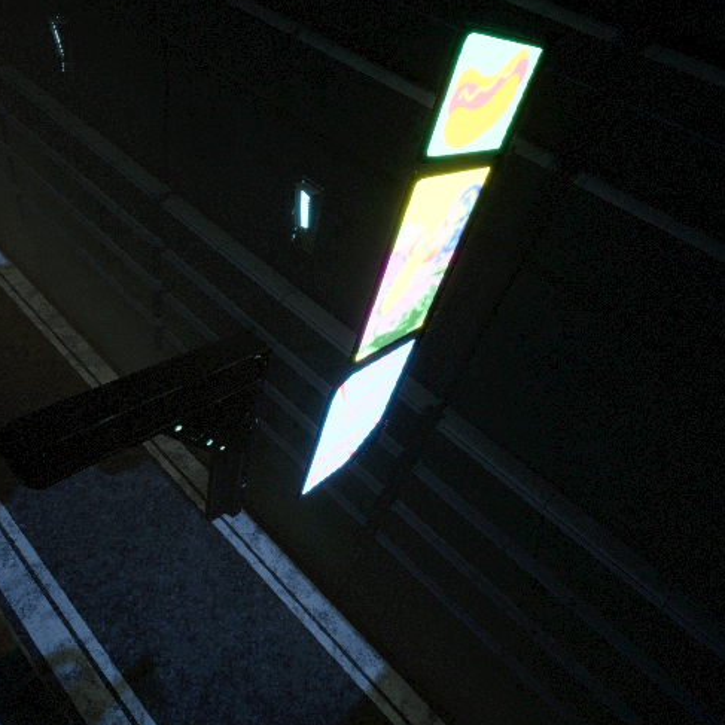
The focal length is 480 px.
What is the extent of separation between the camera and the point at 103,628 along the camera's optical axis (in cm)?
843

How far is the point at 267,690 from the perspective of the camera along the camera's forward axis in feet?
27.4

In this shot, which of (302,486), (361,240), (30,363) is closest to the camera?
(302,486)

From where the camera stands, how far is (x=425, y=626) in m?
8.16

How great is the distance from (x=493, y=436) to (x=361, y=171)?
3508 mm

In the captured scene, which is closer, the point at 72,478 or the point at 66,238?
the point at 72,478

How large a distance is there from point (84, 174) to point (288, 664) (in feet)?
33.4

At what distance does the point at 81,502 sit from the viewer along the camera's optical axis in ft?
32.8

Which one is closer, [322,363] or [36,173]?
[322,363]

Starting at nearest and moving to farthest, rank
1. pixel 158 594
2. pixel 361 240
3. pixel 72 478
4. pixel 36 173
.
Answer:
pixel 361 240 < pixel 158 594 < pixel 72 478 < pixel 36 173

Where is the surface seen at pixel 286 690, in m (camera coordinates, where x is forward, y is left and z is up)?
(8.42, 1.37, -5.93)

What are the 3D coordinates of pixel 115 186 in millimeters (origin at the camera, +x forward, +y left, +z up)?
(8992, 4524, 3207)

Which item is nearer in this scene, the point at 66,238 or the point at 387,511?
the point at 387,511

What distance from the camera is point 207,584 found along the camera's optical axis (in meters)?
9.43

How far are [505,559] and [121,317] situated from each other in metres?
10.1

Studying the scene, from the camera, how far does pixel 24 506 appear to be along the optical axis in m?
9.66

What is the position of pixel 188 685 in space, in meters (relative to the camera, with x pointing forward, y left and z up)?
(8.11, 3.01, -5.61)

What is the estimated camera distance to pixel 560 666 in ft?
20.0

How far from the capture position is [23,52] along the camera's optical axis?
9.81 meters

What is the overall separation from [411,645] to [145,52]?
1080cm

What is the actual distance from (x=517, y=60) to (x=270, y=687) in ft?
32.1

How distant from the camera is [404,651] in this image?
892 cm

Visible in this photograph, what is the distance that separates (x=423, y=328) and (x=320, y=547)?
6.09 m
